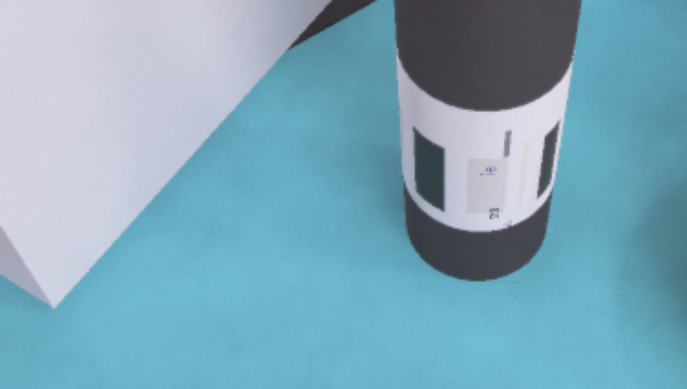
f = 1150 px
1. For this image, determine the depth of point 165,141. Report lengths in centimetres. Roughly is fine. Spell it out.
Forty-eight centimetres.
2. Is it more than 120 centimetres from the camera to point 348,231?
Nope.
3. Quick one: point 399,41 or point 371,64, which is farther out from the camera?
Point 371,64.
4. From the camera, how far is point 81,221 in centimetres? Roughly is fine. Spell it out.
Forty-six centimetres.
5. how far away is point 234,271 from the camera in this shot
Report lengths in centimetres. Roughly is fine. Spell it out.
Forty-eight centimetres.
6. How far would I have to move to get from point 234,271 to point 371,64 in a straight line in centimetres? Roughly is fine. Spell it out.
Twelve centimetres.
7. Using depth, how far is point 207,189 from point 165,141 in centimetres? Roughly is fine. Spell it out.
Three centimetres.
